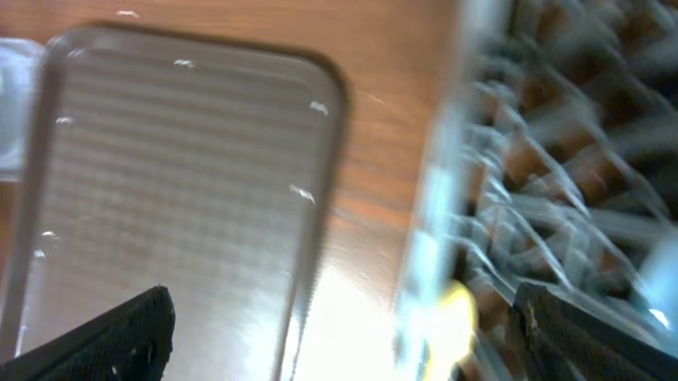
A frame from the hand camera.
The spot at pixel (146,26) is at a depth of 32.1 centimetres.
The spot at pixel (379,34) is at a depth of 28.1 centimetres.
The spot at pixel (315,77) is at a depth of 28.9 centimetres.
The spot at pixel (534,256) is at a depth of 24.5 centimetres.
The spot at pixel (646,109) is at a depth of 23.1 centimetres.
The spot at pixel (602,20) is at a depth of 23.3 centimetres.
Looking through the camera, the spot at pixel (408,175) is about 27.8 centimetres away.
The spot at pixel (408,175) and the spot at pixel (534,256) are 10.8 centimetres apart.
